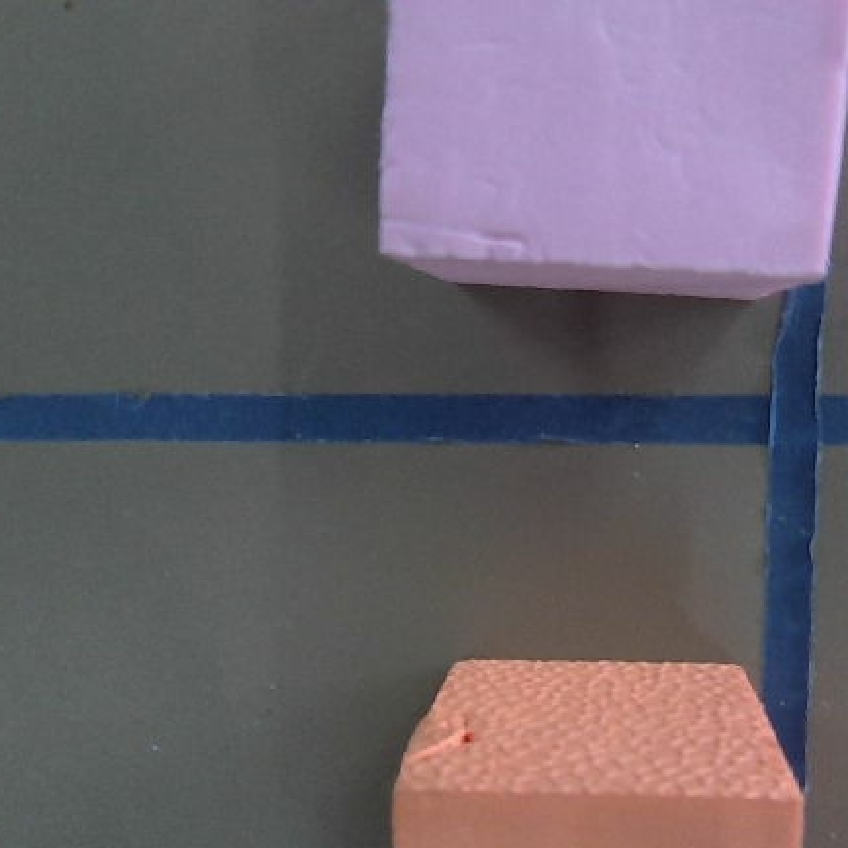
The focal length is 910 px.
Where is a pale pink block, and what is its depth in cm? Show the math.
Location: (604, 145)
Edge pixels: (384, 148), (841, 148)
Apparent size = 841 − 384 = 457 px
Actual size ≈ 5.9 cm
Distance = focal length × actual size ÷ apparent size = 910 × 5.9 ÷ 457 = 11.7 cm
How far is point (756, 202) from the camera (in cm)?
11.8
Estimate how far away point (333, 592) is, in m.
0.189
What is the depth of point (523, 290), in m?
0.178
